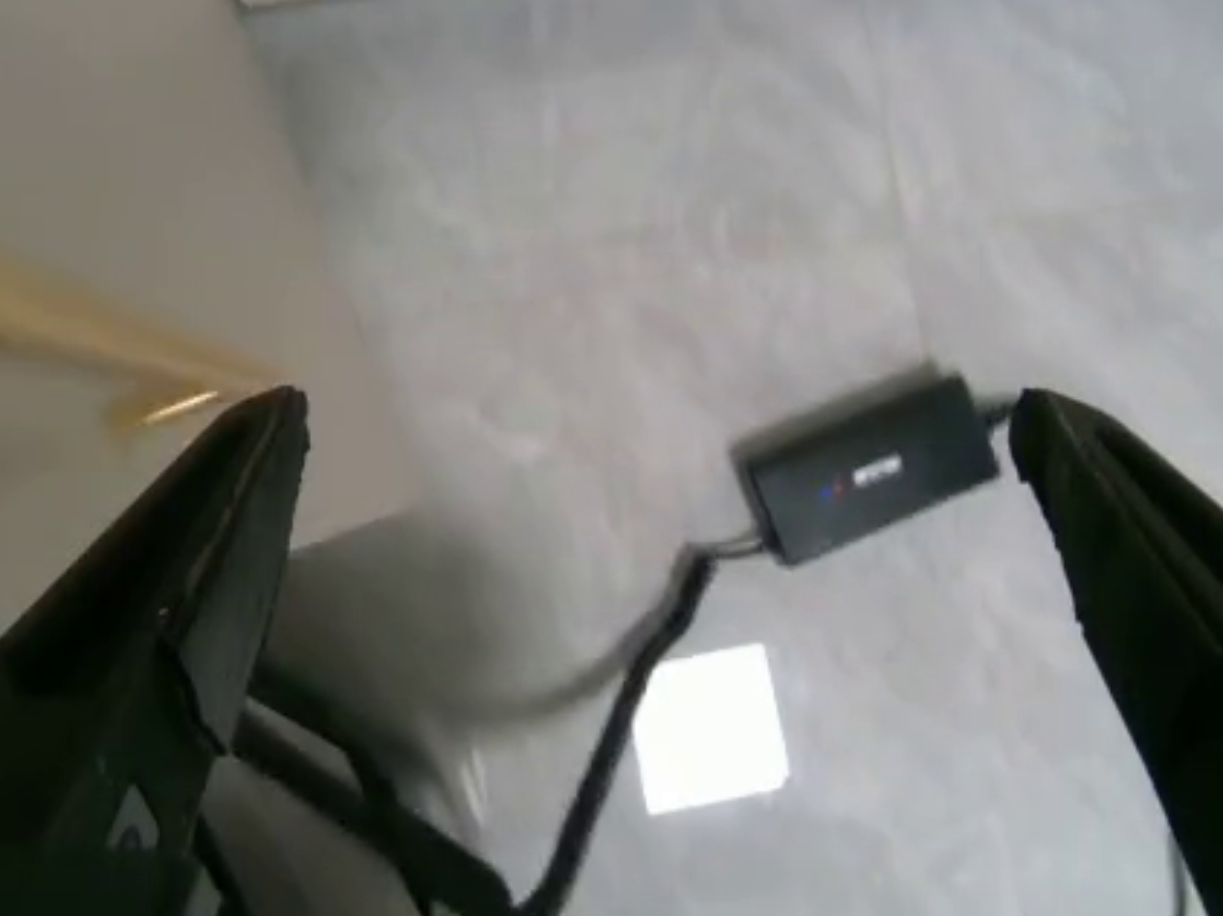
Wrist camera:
* **width of the small black box at 885,453 in scene:** 10.0 cm
* **the small black box at 885,453 major axis length:** 20.4 cm
* **distance camera to the small black box at 885,453:** 77.4 cm
